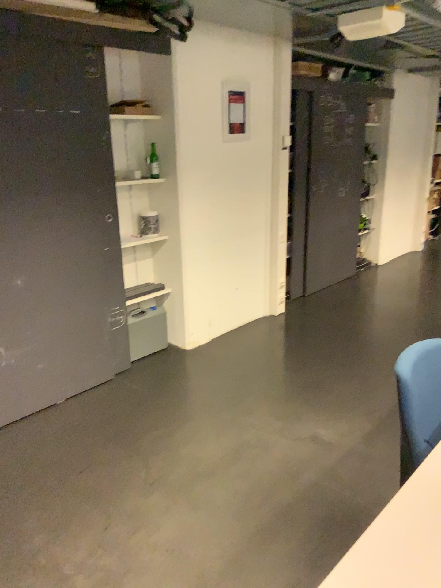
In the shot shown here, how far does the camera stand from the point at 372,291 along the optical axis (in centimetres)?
491

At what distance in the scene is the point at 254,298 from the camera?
4223 mm

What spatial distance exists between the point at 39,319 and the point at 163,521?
1.34m

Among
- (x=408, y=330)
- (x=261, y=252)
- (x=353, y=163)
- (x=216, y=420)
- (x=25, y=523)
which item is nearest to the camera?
(x=25, y=523)

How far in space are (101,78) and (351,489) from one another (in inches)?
101

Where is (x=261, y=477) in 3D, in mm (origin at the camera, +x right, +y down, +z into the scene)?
(196, 880, 2258)

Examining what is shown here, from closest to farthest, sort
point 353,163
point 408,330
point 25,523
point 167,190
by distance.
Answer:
1. point 25,523
2. point 167,190
3. point 408,330
4. point 353,163

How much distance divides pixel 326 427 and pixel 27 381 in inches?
66.4

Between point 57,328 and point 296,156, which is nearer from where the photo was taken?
point 57,328

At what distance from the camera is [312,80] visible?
427 cm

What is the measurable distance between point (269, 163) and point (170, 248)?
1.13 m

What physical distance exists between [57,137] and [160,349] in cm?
170

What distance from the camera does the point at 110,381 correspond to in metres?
3.21

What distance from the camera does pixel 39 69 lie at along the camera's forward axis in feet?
8.19

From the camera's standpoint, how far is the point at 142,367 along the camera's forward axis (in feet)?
11.2

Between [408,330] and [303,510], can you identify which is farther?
[408,330]

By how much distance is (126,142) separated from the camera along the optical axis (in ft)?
10.9

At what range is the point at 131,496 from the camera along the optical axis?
2.15 metres

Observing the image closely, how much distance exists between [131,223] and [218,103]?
107 cm

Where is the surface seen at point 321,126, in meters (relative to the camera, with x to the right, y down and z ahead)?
(0.95, -1.51, 4.57)

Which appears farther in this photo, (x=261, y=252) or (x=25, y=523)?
(x=261, y=252)

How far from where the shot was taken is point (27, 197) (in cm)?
258

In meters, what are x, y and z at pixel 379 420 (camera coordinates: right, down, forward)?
(0.88, 0.73, 2.69)
